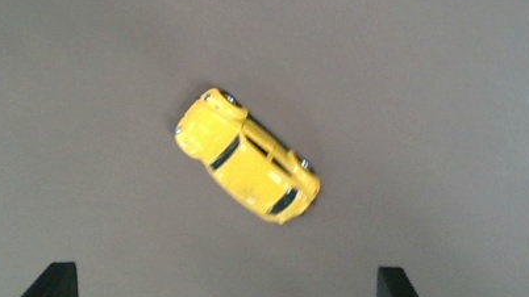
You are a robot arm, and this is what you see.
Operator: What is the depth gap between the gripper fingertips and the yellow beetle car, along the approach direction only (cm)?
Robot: 16.3 centimeters.
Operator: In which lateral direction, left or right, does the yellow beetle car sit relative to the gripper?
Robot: Right.
